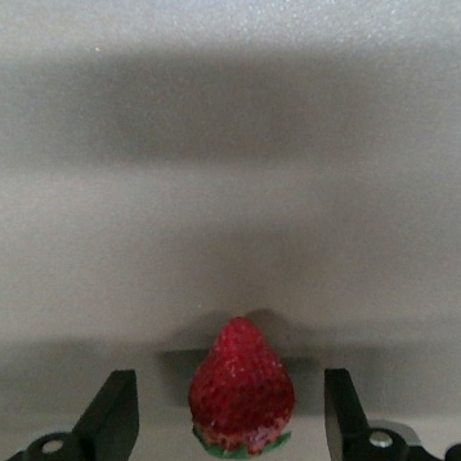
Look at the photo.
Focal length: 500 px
**Question:** The small red strawberry: how wide?
(A) 5 centimetres
(B) 2 centimetres
(C) 3 centimetres
**Answer:** (C)

**Question:** depth from camera for the small red strawberry
(A) 33 centimetres
(B) 22 centimetres
(C) 14 centimetres
**Answer:** (C)

